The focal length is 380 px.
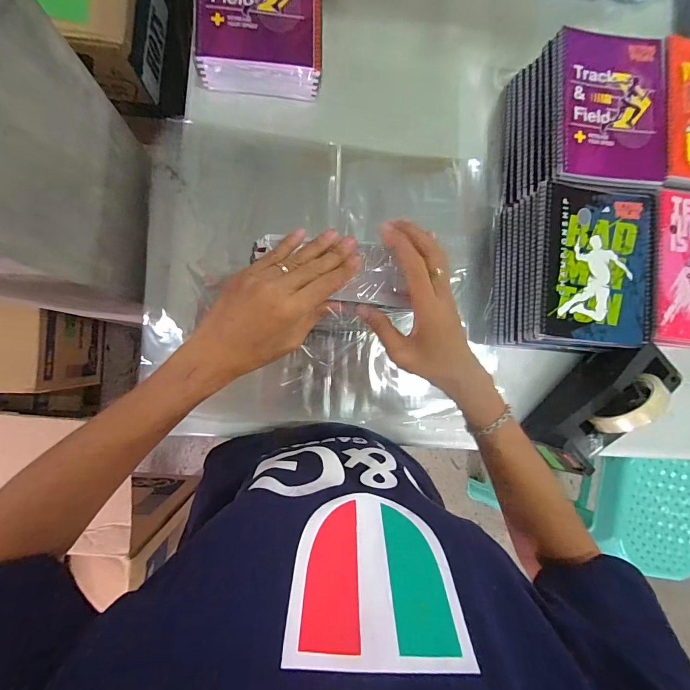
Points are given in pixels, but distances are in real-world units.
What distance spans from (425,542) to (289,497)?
0.100 m

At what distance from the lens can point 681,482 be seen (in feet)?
2.701

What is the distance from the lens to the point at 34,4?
37.3 cm

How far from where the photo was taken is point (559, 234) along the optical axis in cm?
46.3

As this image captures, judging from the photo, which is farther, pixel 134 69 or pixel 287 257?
pixel 134 69

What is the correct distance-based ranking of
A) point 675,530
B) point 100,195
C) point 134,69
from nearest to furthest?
point 100,195
point 134,69
point 675,530

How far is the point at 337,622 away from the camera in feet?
0.658

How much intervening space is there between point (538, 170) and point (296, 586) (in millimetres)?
544

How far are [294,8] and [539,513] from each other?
25.09 inches

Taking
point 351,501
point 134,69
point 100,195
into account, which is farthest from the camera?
point 134,69

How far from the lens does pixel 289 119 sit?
20.61 inches

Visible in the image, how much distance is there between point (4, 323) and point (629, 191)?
123.3 cm

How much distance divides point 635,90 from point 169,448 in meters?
1.358

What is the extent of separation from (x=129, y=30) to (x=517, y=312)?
2.453 ft

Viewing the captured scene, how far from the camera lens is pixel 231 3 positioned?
1.520 feet

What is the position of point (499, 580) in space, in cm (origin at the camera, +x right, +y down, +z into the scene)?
(9.7, 14.8, 23.5)

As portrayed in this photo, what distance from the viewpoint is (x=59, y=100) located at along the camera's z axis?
420mm

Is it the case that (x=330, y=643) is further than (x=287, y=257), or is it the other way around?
(x=287, y=257)

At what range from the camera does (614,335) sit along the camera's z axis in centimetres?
46.8

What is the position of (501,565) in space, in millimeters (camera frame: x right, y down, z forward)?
(105, 148, 252)

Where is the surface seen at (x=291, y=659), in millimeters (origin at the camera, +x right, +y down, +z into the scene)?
(-26, 151, 181)

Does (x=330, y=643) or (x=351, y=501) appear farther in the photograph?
(x=351, y=501)

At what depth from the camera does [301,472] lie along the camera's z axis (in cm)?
31.5
